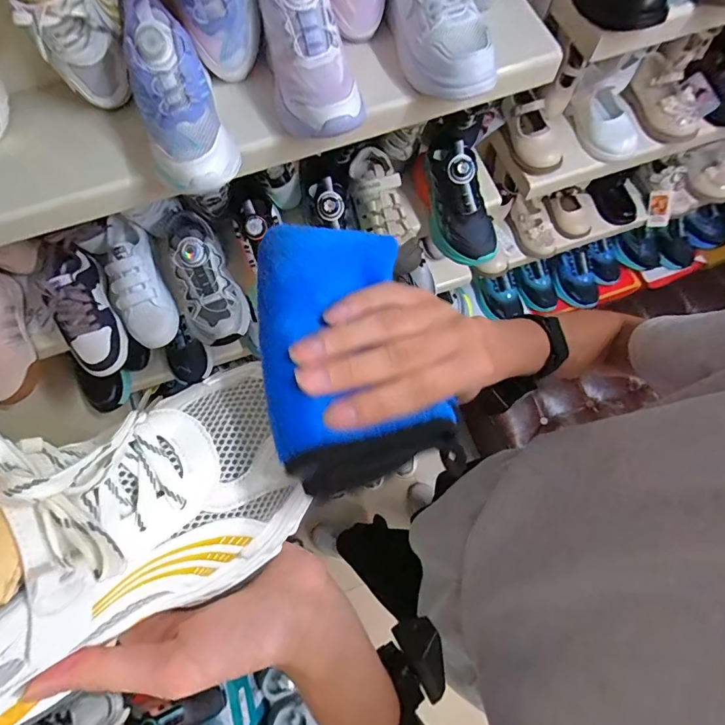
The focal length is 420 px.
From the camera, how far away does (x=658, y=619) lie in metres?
0.23

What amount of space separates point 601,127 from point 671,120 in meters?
0.13

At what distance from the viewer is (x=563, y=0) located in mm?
562

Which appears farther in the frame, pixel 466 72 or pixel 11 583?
pixel 466 72

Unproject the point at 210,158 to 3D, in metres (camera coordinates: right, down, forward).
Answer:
(-0.160, -0.214, 0.445)

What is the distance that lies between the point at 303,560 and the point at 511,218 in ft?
3.45

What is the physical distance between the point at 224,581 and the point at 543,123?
920mm

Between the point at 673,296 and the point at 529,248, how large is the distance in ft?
1.98

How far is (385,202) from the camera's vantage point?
727 millimetres

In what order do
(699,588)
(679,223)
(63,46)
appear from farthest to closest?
1. (679,223)
2. (63,46)
3. (699,588)

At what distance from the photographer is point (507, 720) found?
0.31m

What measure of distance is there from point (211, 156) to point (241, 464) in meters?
0.37

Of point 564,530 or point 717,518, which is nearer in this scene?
point 717,518

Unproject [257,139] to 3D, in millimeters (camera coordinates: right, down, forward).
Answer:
(-130, -275, 523)

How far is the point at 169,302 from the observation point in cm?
72.8

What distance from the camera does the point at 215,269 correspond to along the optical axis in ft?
2.28

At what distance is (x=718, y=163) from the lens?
42.38 inches

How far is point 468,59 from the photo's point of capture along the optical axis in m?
0.47

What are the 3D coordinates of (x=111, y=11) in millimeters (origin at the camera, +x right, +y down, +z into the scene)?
(-277, -387, 467)

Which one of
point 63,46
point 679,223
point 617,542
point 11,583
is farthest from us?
point 679,223

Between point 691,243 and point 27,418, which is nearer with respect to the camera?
point 27,418

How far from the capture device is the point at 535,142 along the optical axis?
780 millimetres

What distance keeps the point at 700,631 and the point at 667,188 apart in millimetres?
1191
